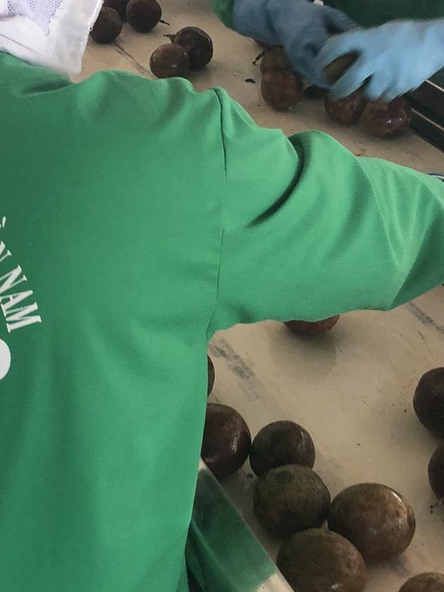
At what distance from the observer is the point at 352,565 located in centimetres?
121

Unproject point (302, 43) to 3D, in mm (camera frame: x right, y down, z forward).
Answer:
(180, -561, 2280)

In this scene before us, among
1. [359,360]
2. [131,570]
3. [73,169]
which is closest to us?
[73,169]

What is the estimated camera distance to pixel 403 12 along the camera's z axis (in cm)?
255

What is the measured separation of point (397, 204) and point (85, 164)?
1.45 ft

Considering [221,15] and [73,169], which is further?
[221,15]

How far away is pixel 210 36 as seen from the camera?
8.54 ft

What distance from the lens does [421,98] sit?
87.8 inches

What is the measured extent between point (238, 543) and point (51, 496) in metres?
0.35

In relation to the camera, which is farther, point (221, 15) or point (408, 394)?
point (221, 15)

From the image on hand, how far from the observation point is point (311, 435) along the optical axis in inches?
56.8

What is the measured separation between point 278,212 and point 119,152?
7.6 inches

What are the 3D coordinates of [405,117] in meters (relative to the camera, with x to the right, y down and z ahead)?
(0.38, -0.37, 2.18)

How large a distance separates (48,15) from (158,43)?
60.5 inches

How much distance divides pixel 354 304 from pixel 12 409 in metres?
0.44

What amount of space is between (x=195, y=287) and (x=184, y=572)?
1.36ft

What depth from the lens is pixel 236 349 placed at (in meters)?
1.61

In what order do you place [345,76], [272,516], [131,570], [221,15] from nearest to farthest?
[131,570] < [272,516] < [345,76] < [221,15]

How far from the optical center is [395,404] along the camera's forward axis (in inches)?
59.2

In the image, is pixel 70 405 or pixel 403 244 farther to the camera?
pixel 403 244

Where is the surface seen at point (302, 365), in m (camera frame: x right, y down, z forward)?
(0.12, 0.10, 1.57)

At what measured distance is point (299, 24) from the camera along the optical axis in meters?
2.30

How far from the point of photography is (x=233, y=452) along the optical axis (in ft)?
4.54
